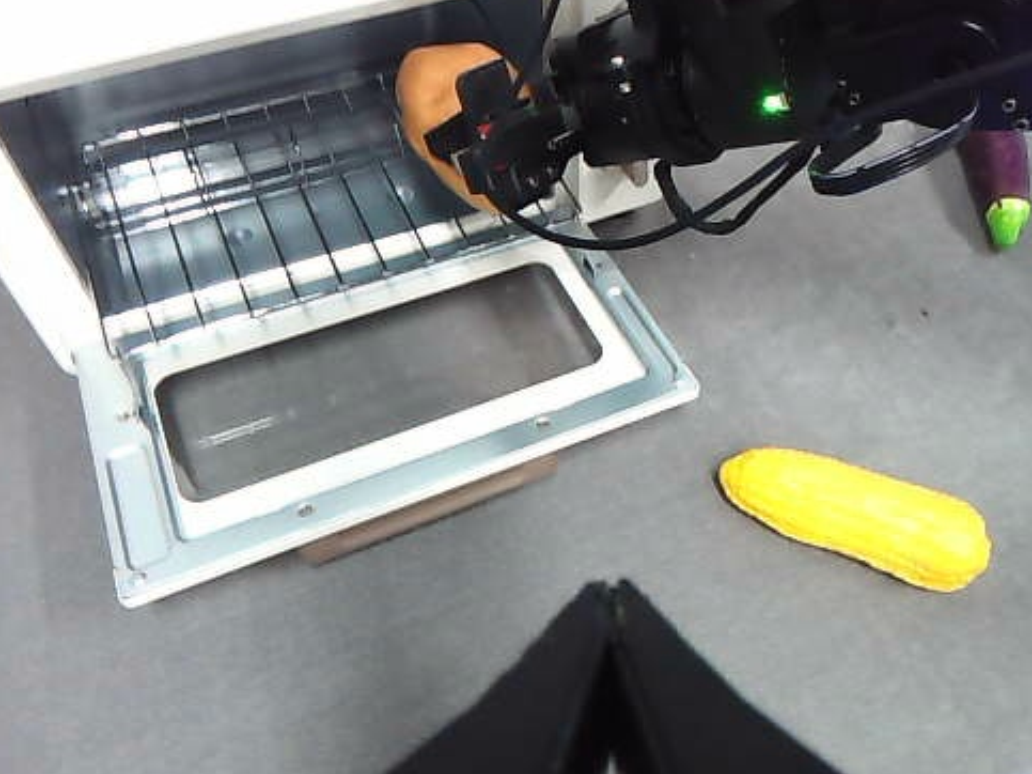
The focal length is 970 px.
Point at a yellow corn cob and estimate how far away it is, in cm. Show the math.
Pixel: (917, 533)
Opposite edges: (721, 470), (989, 559)
Apparent size = sqrt((989 - 721)^2 + (559 - 470)^2) = 282 px
True size: about 13.5 cm
Distance from the camera = focal length * true size / apparent size = 970 * 13.5 / 282 = 46.4 cm
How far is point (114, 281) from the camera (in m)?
0.518
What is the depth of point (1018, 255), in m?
0.629
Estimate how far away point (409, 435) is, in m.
0.486
